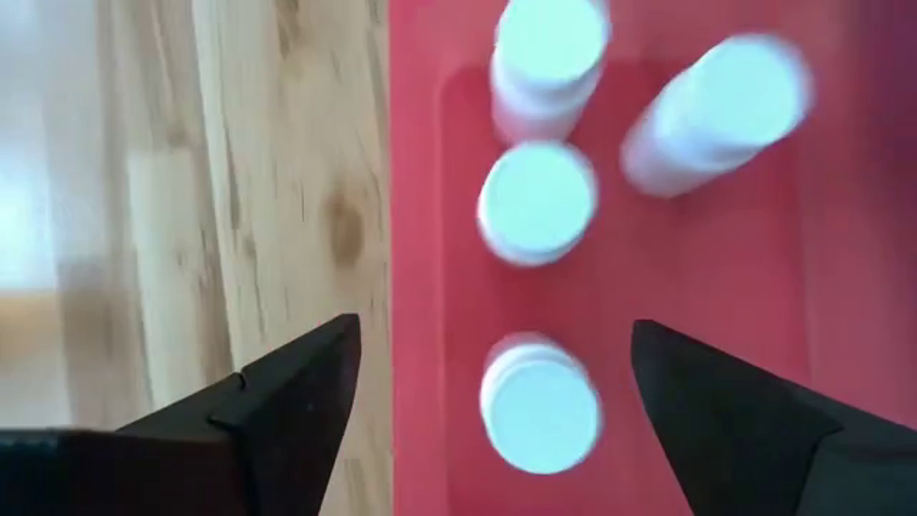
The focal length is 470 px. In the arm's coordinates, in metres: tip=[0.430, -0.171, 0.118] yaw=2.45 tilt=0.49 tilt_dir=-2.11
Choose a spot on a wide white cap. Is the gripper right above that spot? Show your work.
Wide white cap: at (552, 30)
Where the gripper would land: (504, 334)
Gap right in the picture ~ 0.017 m
Gap up in the picture ~ 0.099 m
Picture right, in the arm's axes = (cos(yaw), sin(yaw)) = (cos(2.45), sin(2.45)) = (-0.770, 0.638)
Picture up, in the arm's axes = (-sin(yaw), cos(yaw)) = (-0.638, -0.770)
Move = gap right * picture right + gap up * picture up = 0.017 * (-0.770, 0.638) + 0.099 * (-0.638, -0.770) = (-0.076, -0.065) m
New position = tip + move = (0.430, -0.171) + (-0.076, -0.065) = (0.354, -0.236) m
Length of the move = sqrt((-0.076)**2 + (-0.065)**2) = 0.100 m
Lined up (within 0.02 m)? 0.100 >= 0.02, so no
